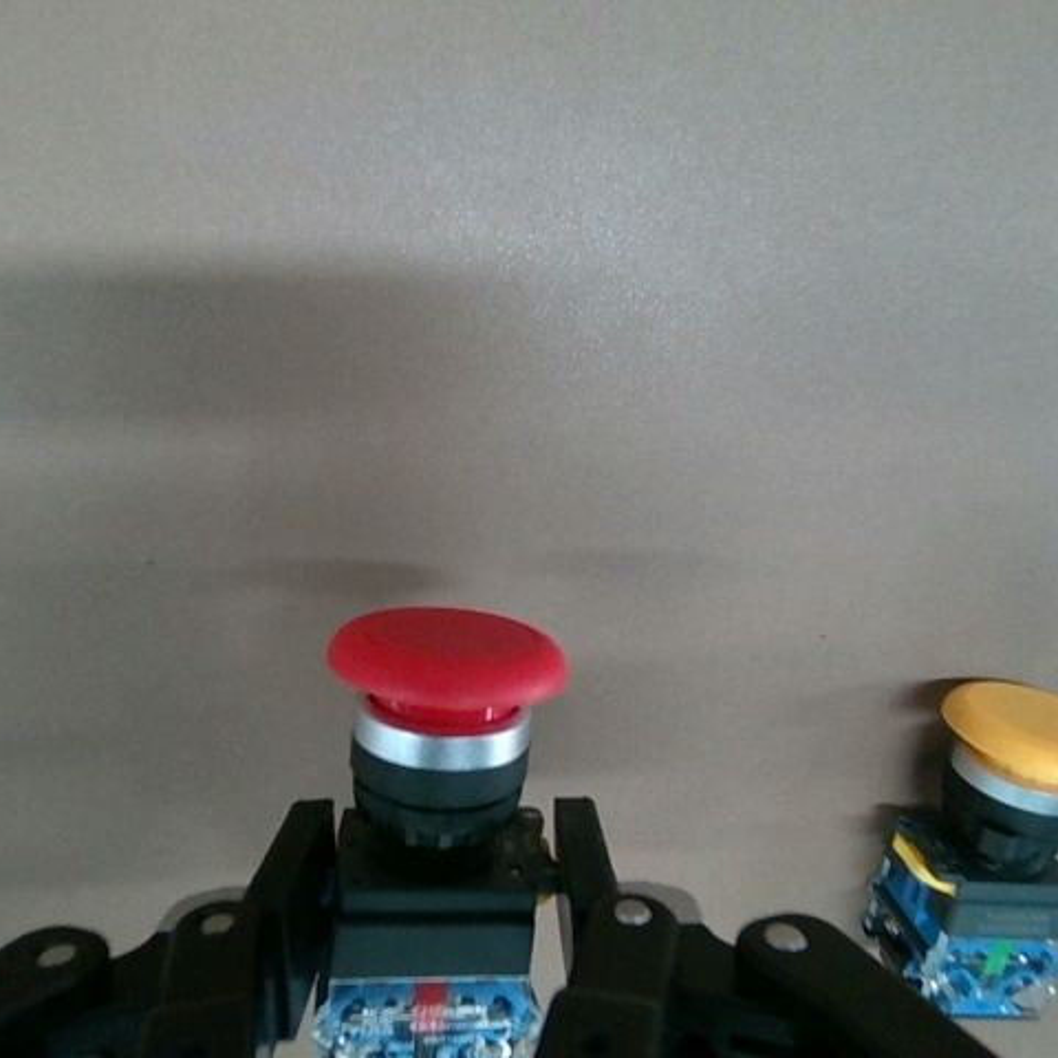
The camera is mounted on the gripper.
The camera depth at the red-capped button located at [446, 671] is 12.7cm.
The real width of the red-capped button located at [446, 671] is roughly 3.6cm.
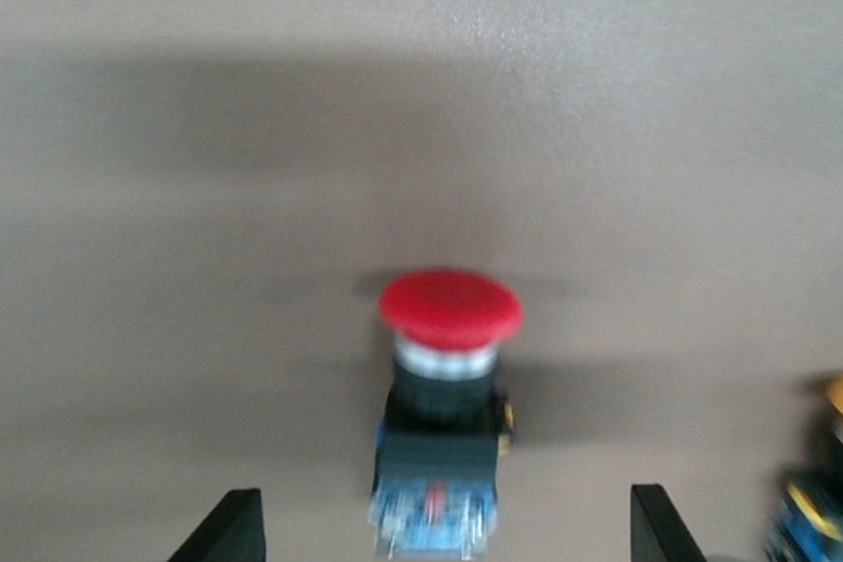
The camera depth at the red-capped button located at [443, 308] is 16.1cm.
